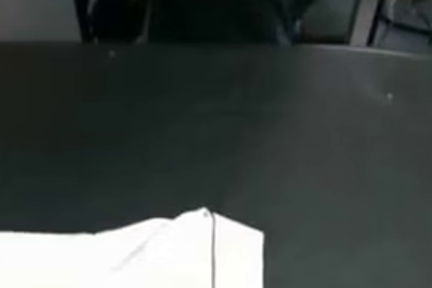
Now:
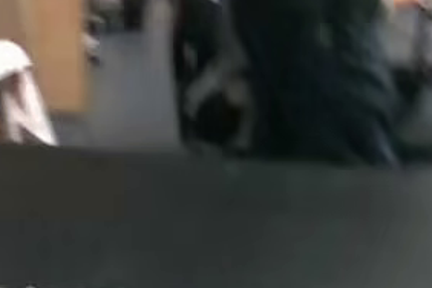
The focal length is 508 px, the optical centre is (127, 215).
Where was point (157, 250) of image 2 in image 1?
[21, 135]
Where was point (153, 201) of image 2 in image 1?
[21, 86]
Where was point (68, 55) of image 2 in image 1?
out of view
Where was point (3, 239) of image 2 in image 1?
out of view
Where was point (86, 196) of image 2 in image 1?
out of view
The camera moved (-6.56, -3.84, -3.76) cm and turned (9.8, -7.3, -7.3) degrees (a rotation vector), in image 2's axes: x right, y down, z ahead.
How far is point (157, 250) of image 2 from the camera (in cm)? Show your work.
In image 1: (21, 135)
Lens distortion: small
With the camera's turn undone = (21, 135) rotated by (-9.8, 7.3, 7.3) degrees = (93, 215)
Disparity in x = 93 - 157 = -64 px
Pixels from centre = 93 - 127 = -34 px
Depth = (focal length * move right - pixels from centre * move ahead) / disparity = (508 * (-6.56) - (-34) * (-3.76)) / (-64) = (-3332.48 - 127.84) / (-64) = -3460.32 / (-64) = 54.1 cm
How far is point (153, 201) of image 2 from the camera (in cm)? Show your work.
In image 1: (21, 86)
Lens distortion: small
With the camera's turn undone = (21, 86) rotated by (-9.8, 7.3, 7.3) degrees = (100, 169)
Disparity in x = 100 - 153 = -53 px
Pixels from centre = 100 - 127 = -27 px
Depth = (focal length * move right - pixels from centre * move ahead) / disparity = (508 * (-6.56) - (-27) * (-3.76)) / (-53) = (-3332.48 - 101.52) / (-53) = -3434 / (-53) = 64.8 cm
